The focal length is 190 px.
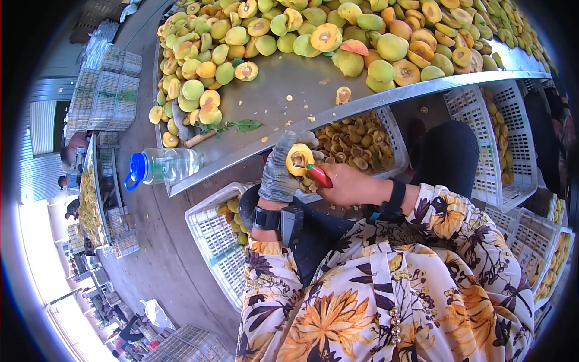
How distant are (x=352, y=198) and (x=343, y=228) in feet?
0.620

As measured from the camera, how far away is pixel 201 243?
71.6cm

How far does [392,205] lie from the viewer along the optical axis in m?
0.255

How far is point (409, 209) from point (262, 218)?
238mm

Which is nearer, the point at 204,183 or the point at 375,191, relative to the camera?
the point at 375,191

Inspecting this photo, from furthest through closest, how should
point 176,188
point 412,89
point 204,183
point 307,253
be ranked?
point 204,183 → point 176,188 → point 307,253 → point 412,89

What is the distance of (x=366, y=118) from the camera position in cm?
54.7

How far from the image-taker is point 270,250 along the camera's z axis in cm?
31.0

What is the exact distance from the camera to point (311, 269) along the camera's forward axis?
0.397 metres

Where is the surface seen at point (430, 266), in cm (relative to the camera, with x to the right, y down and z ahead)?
(16.5, 9.8, 17.2)

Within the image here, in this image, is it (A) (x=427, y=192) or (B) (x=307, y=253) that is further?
(B) (x=307, y=253)

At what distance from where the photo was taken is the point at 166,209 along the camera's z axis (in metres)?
1.149

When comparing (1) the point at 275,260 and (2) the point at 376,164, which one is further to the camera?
(2) the point at 376,164

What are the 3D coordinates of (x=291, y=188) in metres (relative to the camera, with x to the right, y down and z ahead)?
(-0.012, 0.003, 0.323)

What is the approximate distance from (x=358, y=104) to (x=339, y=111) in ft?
0.129

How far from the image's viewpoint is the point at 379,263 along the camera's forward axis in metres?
0.219

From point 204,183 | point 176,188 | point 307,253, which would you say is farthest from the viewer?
point 204,183

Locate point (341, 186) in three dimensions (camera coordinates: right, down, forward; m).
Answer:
(0.068, -0.001, 0.288)

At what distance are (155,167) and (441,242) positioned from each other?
2.291 ft

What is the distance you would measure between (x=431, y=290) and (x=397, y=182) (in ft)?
0.539

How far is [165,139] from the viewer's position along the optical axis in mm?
462

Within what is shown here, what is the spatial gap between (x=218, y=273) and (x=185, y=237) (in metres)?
0.622

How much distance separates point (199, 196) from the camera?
1.030 meters
